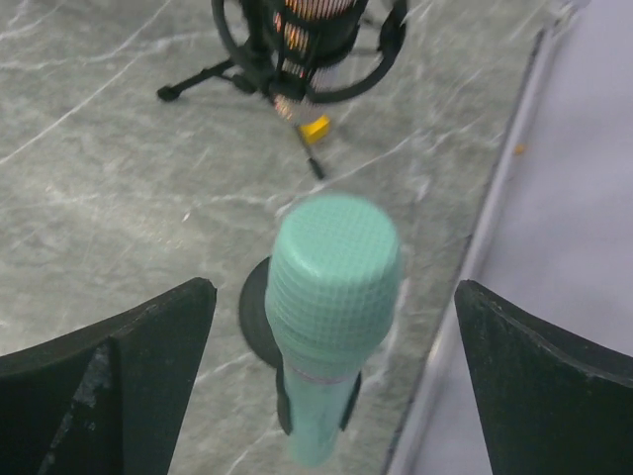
the spot at (87, 366)/the spot at (301, 168) farther from lens	The spot at (301, 168)
the spot at (556, 202) depth (from camera)	36cm
the spot at (315, 36)–the spot at (556, 202) distance	27cm
the spot at (433, 413) vs the spot at (315, 36) farther	The spot at (433, 413)
